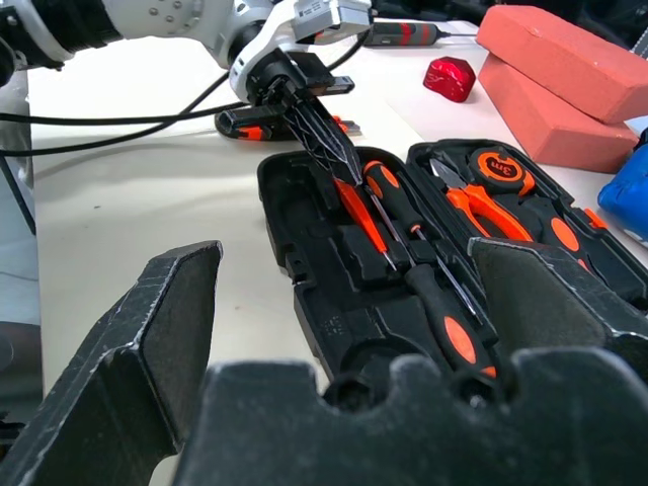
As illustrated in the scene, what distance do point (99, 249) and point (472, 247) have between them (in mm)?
259

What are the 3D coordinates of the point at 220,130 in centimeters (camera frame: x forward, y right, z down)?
(38.8, -9.6, -10.6)

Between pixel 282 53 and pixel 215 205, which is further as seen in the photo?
pixel 215 205

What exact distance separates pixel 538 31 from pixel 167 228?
0.493m

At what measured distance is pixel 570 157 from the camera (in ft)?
1.505

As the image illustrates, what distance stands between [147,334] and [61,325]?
0.724 ft

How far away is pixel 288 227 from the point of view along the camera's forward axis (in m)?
0.304

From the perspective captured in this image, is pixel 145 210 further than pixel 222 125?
No

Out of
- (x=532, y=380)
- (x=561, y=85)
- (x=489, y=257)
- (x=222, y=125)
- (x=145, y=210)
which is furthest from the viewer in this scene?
(x=561, y=85)

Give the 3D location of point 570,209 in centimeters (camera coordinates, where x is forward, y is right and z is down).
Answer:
(35.9, 22.3, -2.8)

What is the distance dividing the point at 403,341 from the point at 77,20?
0.955ft

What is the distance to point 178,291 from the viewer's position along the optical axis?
71 millimetres

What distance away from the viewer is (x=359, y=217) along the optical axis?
31.7 cm

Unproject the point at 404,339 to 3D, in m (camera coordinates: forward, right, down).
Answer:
(0.249, 0.052, 0.061)

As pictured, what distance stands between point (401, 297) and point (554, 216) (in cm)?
17.4

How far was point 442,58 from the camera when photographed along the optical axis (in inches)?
21.38

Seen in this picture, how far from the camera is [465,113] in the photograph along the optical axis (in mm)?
520

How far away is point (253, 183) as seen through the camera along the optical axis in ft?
1.152

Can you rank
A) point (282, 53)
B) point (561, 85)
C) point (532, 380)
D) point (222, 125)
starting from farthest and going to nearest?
point (561, 85)
point (222, 125)
point (282, 53)
point (532, 380)

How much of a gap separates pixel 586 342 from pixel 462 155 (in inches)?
14.45

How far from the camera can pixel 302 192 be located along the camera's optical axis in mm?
335

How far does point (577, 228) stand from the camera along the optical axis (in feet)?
1.140

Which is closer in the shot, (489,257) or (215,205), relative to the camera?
(489,257)
